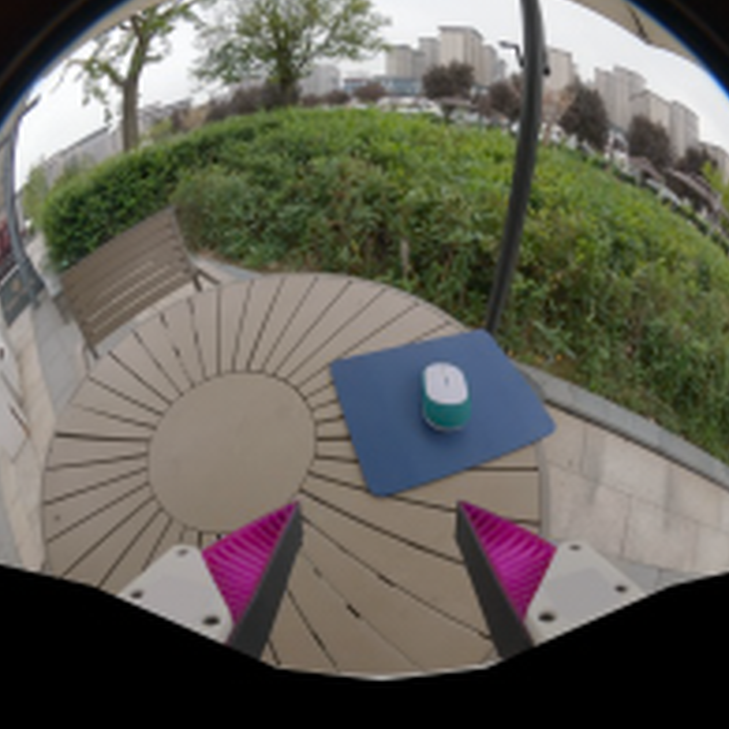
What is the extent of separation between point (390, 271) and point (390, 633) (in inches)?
67.67

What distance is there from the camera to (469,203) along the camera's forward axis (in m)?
1.35

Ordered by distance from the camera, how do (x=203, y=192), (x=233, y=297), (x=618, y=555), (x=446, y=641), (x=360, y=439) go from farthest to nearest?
(x=203, y=192), (x=618, y=555), (x=233, y=297), (x=360, y=439), (x=446, y=641)

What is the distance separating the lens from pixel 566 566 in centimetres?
7.6

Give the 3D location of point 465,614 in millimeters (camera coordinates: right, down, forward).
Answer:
(94, 238, 232)

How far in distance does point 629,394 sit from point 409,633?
5.652 ft

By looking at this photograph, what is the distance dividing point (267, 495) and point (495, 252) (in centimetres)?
142.1

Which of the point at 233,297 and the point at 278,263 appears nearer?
the point at 233,297

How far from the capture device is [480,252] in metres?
1.41

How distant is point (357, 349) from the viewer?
0.49 m

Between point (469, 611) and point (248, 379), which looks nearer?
point (469, 611)

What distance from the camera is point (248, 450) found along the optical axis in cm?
36.9

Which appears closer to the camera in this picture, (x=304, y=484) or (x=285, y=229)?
(x=304, y=484)

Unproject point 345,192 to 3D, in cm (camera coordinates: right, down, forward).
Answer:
(-12.0, -101.3, 173.6)

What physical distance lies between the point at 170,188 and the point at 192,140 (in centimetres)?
59.9

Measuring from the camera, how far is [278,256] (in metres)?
2.15

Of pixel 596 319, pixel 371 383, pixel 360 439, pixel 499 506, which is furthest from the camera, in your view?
pixel 596 319

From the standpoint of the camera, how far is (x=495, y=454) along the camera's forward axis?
1.162 feet

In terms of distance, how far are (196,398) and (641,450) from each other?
5.879 ft

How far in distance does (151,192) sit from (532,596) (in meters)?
3.72

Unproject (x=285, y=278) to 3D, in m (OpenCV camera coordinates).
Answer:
(-0.160, -0.176, 0.640)

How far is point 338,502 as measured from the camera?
1.066 feet

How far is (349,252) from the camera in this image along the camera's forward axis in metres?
1.84
